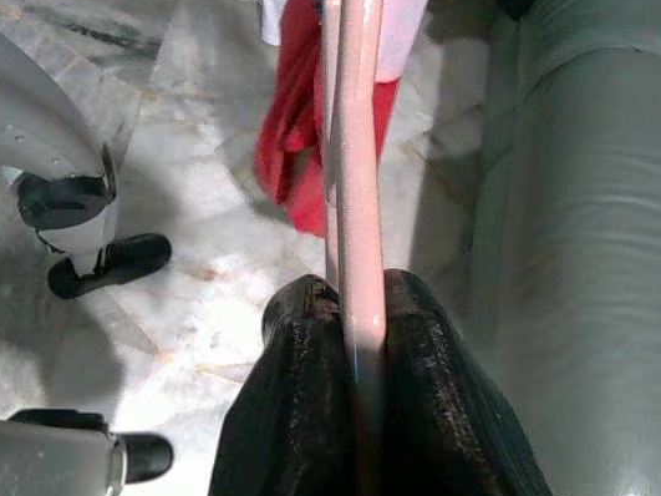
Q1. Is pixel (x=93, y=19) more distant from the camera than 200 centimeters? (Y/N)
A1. N

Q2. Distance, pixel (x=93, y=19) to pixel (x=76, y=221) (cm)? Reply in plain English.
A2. Taking depth into account, pixel (x=93, y=19) and pixel (x=76, y=221) are 62.3 centimeters apart.

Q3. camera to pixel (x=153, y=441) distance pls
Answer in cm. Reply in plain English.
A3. In camera coordinates, pixel (x=153, y=441) has a depth of 69.1 centimeters.

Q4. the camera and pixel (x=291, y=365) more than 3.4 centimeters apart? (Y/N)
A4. Y

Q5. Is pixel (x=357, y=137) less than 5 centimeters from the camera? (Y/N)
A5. N

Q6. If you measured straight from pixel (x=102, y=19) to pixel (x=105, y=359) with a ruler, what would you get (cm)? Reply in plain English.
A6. A straight line from pixel (x=102, y=19) to pixel (x=105, y=359) would be 63.1 centimeters long.

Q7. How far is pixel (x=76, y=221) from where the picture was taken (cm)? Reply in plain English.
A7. Measured from the camera, pixel (x=76, y=221) is 48.4 centimeters away.

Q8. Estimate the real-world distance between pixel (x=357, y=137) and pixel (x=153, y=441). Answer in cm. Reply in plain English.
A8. The straight-line distance between pixel (x=357, y=137) and pixel (x=153, y=441) is 72.1 centimeters.

